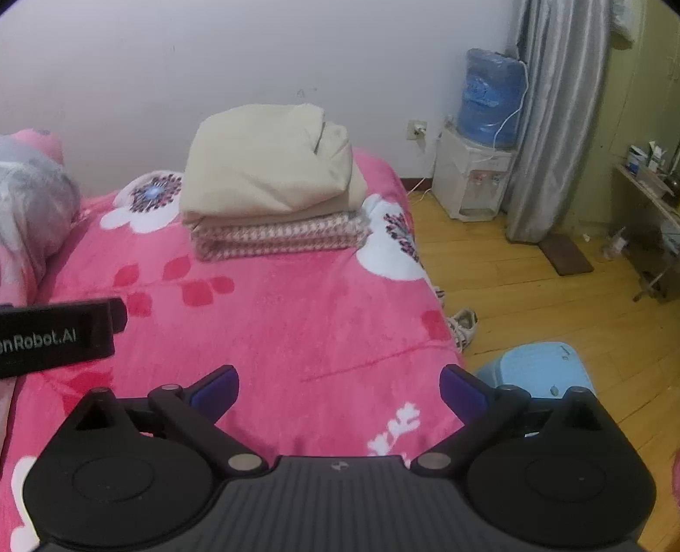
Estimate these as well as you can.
**Question:** Using depth, how far is the point at (129, 273) from the sneaker near (462, 325)? [cm] Roughly is fine.
**Answer:** about 84 cm

**Question:** The sneaker near (462, 325) or the point at (517, 145): which one is nearer the camera?
**Answer:** the sneaker near (462, 325)

**Question:** If I'm looking through this camera, how far away is the point at (610, 253)? [cm] Roughly is fine.
**Answer:** about 126 cm

**Question:** Quick one: how much further out is the point at (604, 204) than the point at (243, 120)? [cm] Roughly is fine.
**Answer:** about 76 cm

